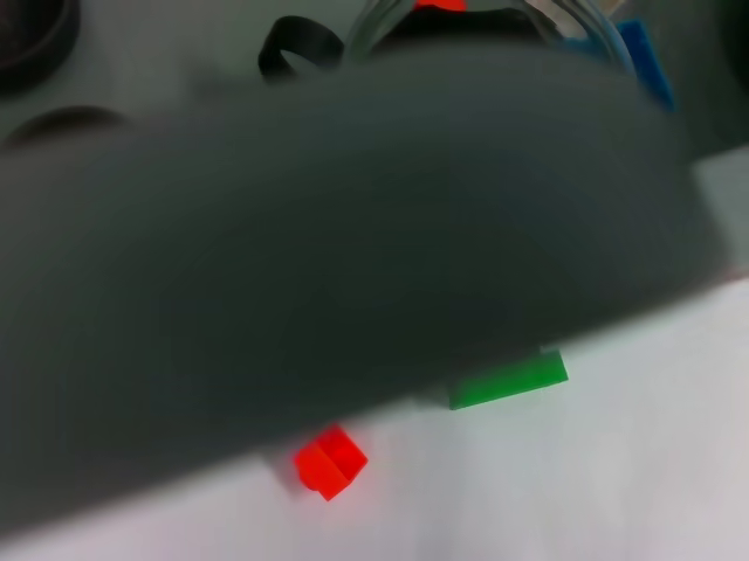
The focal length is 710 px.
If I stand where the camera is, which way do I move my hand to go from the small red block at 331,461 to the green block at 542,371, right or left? right
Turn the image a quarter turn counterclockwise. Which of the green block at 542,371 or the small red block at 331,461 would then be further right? the small red block
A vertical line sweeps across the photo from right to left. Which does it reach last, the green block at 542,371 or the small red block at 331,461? the small red block
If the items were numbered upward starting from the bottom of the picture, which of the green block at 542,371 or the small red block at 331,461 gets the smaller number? the small red block
